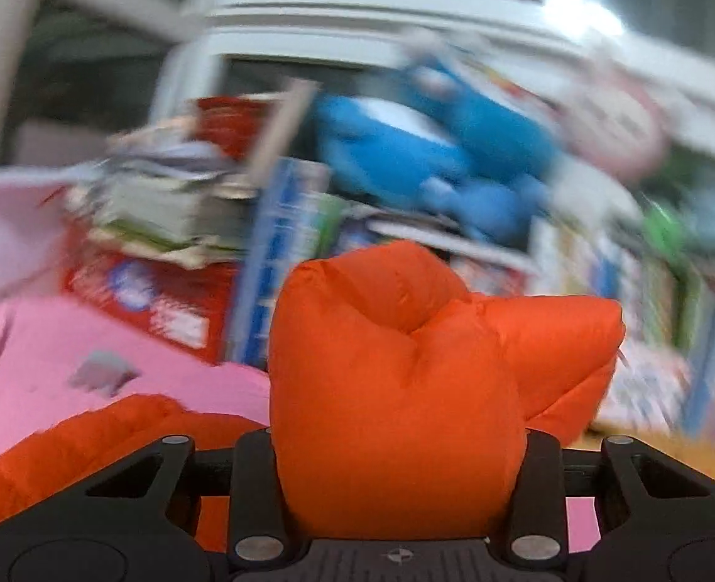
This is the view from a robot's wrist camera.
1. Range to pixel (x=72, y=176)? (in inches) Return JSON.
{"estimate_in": 26.3}
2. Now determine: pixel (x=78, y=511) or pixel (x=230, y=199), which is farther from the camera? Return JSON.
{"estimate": "pixel (x=230, y=199)"}
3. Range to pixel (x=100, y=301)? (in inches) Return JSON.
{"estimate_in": 26.8}
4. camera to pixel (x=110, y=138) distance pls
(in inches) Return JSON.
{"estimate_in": 29.4}
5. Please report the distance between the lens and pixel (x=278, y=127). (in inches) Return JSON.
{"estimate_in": 22.4}
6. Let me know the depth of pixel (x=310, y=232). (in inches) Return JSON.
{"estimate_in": 23.1}
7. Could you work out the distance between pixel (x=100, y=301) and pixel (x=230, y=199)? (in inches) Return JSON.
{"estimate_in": 11.6}
